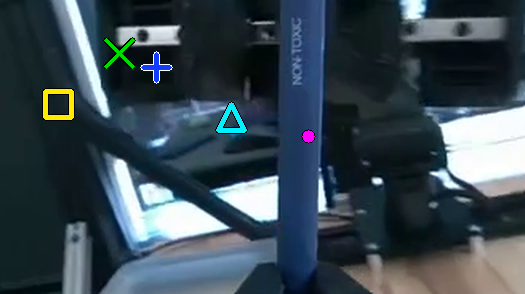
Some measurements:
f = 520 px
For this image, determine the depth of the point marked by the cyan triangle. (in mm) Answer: 1255 millimeters
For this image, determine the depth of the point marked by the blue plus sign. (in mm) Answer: 225 millimeters
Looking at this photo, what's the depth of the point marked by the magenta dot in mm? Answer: 97 millimeters
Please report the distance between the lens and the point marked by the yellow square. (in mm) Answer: 545 millimeters
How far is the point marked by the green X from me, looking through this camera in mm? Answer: 219 millimeters
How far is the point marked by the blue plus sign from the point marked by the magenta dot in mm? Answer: 142 millimeters
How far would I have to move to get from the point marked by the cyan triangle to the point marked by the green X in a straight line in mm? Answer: 1036 millimeters
